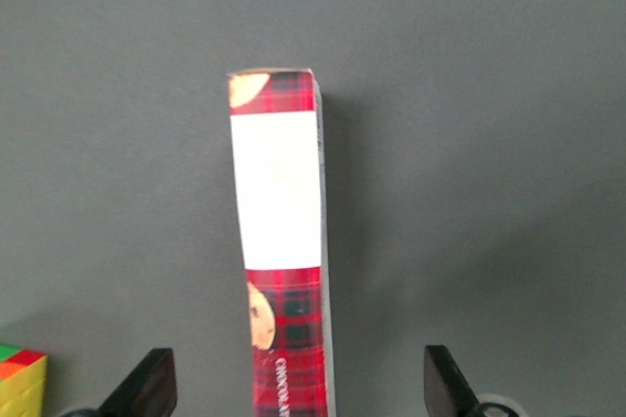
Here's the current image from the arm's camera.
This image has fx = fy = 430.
Operator: During a left-to-right gripper sweep in the camera's view, is the colourful cube at (7, 373) reached after or before the gripper's present spot?
Robot: before
Operator: If one sentence says the colourful cube at (7, 373) is not left of centre and another says the colourful cube at (7, 373) is not right of centre, which sentence is wrong, the first or the second?
Robot: the first
